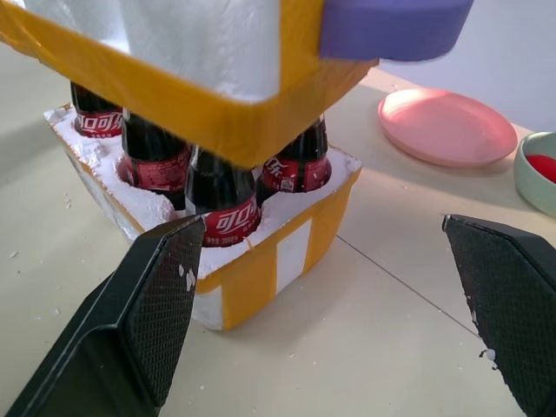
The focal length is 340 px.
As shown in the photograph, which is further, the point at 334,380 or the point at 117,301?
the point at 334,380

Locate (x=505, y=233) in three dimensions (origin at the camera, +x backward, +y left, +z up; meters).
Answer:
(-0.077, -0.052, -0.006)

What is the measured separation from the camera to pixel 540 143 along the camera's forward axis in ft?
1.266

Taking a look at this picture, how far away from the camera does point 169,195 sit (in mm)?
254

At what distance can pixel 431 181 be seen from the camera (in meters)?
0.398

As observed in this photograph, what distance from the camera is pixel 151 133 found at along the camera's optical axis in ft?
0.753

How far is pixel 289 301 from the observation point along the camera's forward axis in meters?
0.286

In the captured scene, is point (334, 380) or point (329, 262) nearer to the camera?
point (334, 380)

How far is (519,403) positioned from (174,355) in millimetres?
72

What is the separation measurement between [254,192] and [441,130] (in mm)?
353

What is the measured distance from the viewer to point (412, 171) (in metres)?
0.410

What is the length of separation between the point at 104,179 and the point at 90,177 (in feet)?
0.102

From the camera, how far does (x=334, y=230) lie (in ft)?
0.987

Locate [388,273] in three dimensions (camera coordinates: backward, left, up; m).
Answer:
(-0.303, -0.102, -0.058)

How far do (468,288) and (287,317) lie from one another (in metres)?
0.202

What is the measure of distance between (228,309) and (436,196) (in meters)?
0.267

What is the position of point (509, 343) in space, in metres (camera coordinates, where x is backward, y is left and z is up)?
(-0.072, -0.050, -0.029)

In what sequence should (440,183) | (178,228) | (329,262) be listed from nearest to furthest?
(178,228) → (329,262) → (440,183)

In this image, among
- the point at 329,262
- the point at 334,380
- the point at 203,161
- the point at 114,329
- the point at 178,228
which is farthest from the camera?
the point at 329,262

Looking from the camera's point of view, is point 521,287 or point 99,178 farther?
point 99,178

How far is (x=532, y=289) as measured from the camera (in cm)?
6.6

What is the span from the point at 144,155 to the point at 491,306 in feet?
0.723

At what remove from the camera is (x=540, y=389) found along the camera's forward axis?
6.6cm
